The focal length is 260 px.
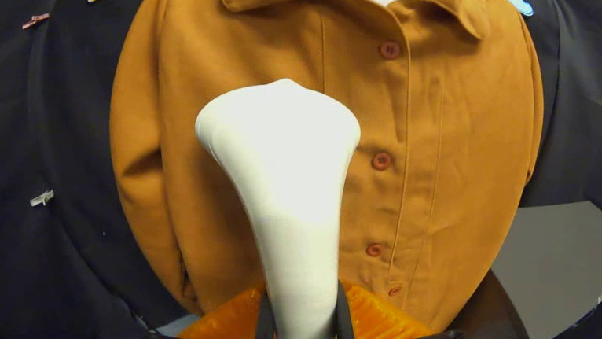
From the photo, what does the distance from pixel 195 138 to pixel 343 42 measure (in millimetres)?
131

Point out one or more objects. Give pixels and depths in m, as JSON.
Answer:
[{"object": "button placket", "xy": [383, 161], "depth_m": 0.192}, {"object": "sleeve", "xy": [139, 149], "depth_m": 0.170}, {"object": "orange jacket", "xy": [449, 117], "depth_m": 0.181}, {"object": "white garment steamer", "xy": [284, 195], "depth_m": 0.111}]

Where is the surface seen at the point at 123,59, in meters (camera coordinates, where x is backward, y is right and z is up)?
(-0.151, -0.142, 0.102)

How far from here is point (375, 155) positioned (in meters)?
0.191

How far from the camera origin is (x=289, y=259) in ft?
0.348

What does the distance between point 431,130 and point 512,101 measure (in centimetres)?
10.4

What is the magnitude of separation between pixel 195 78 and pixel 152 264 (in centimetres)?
21.1

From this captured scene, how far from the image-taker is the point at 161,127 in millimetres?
174

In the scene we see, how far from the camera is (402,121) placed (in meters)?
0.181

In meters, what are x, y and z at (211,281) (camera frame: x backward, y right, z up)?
(-0.216, -0.087, -0.124)

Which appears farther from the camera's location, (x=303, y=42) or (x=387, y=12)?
(x=303, y=42)

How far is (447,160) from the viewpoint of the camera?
194 millimetres

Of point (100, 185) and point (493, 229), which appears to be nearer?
point (493, 229)

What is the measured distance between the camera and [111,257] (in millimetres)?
732

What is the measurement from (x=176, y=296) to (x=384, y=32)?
36.3 cm

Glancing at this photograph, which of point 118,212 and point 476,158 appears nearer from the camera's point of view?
point 476,158

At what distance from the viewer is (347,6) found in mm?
141

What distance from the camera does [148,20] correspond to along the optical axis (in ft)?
0.475
